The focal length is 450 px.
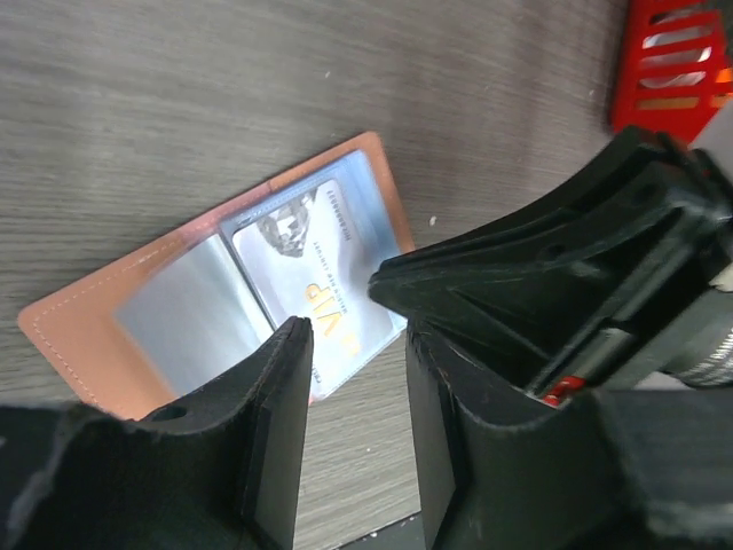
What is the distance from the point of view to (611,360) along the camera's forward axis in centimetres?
16.2

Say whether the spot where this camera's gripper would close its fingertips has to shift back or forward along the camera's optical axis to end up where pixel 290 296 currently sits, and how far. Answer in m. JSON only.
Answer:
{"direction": "forward", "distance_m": 0.049}

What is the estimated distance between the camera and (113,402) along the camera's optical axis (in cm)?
16.8

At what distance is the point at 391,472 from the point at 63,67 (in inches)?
9.89

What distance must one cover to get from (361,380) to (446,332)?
68 mm

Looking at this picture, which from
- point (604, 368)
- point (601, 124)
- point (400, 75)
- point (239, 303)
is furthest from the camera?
point (601, 124)

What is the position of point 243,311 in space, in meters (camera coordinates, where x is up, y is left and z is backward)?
(-0.014, 0.052, -0.187)

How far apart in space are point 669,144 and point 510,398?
0.123m

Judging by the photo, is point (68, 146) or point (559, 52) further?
point (559, 52)

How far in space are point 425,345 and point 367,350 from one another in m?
0.116

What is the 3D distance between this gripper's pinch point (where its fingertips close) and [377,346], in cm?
8.6

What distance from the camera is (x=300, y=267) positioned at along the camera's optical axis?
19.8cm

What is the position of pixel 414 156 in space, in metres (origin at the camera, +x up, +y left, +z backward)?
(0.063, -0.024, -0.235)

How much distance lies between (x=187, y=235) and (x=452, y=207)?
0.485 feet

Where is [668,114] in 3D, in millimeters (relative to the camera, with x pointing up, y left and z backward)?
(109, -201, -297)

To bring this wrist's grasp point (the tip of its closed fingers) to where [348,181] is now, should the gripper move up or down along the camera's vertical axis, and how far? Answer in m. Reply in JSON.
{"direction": "up", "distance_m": 0.062}

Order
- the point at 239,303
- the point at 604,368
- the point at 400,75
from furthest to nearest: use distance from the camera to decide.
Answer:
the point at 400,75 > the point at 239,303 > the point at 604,368

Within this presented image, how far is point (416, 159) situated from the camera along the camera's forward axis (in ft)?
0.775

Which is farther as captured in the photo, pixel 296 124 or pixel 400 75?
pixel 400 75

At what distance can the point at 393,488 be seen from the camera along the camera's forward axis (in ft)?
0.900

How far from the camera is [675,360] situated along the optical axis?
0.522 feet

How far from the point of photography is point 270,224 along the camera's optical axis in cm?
18.6

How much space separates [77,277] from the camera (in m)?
0.157

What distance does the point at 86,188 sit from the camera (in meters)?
0.153

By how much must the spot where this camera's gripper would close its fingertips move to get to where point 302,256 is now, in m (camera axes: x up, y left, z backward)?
(0.028, 0.025, -0.048)

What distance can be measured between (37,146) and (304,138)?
0.097 m

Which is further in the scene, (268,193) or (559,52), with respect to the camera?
(559,52)
